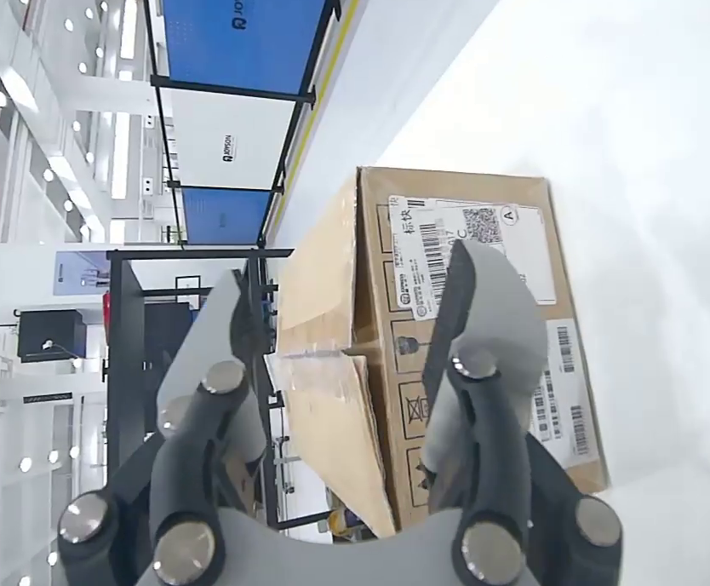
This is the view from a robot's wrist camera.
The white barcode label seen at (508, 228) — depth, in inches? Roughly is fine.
It's about 12in away.

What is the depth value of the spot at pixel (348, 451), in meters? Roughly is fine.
Approximately 0.30m.

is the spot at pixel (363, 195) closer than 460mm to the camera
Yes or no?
yes

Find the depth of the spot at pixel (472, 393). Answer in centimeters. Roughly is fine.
About 8cm.

